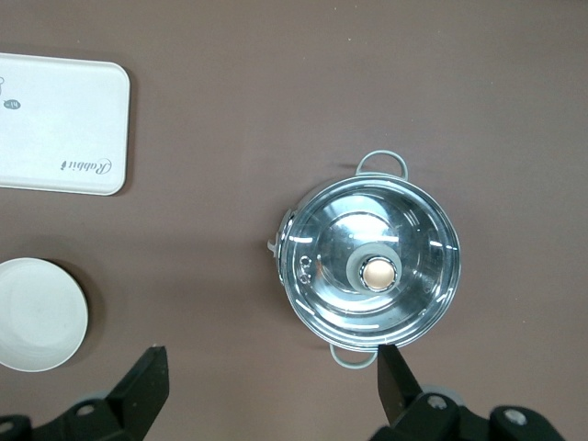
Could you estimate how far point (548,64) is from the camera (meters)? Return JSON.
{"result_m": 0.583}
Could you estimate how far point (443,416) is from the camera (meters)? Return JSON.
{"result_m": 0.097}
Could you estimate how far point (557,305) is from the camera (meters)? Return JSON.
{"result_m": 0.613}
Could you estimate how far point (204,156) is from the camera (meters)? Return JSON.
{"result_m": 0.601}
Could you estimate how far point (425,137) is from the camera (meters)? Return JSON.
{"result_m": 0.595}
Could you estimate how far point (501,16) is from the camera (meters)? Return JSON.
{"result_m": 0.578}
